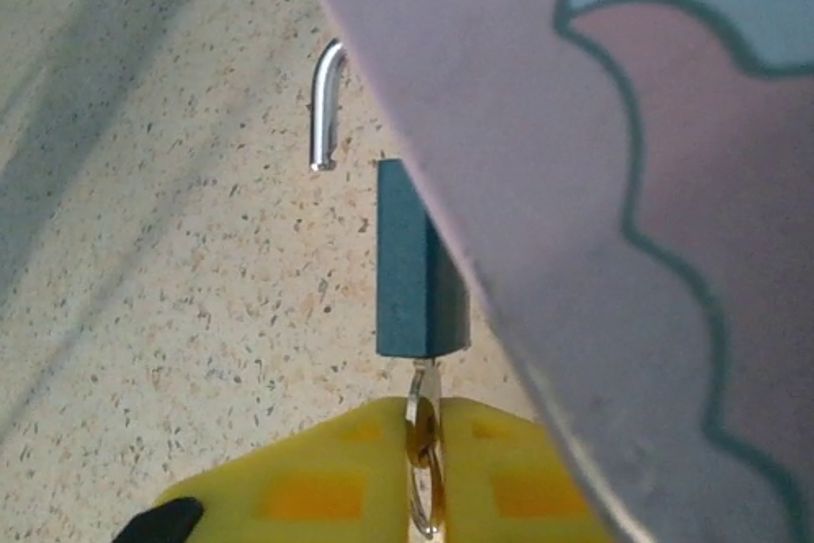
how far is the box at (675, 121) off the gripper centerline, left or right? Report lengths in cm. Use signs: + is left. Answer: -1.4
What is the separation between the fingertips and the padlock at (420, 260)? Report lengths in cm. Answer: 3.1
